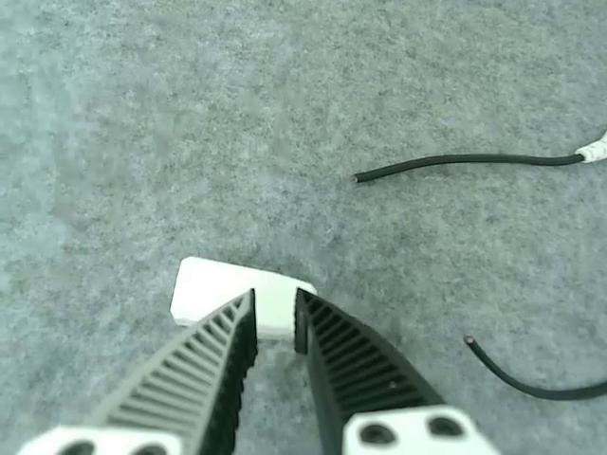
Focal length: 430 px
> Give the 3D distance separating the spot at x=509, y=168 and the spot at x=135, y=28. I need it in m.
0.203 meters
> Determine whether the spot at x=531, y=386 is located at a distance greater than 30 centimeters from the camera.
No
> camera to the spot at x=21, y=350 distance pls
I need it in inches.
6.1 inches
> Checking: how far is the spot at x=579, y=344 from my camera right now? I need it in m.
0.196 meters
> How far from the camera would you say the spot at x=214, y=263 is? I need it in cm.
14.9 centimeters
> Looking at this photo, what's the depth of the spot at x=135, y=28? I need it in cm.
21.3 centimeters
